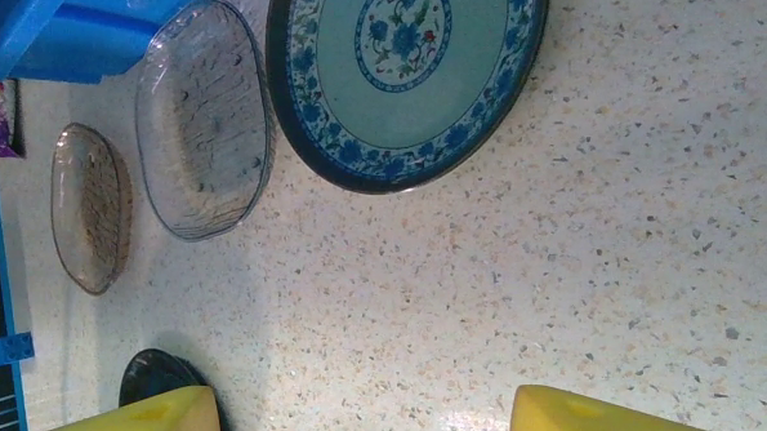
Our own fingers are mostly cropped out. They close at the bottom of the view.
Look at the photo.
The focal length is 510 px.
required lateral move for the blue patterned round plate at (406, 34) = Right
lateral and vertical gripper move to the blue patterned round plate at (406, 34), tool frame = 2.1 cm right, then 4.8 cm up
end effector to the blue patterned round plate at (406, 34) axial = 17.6 cm
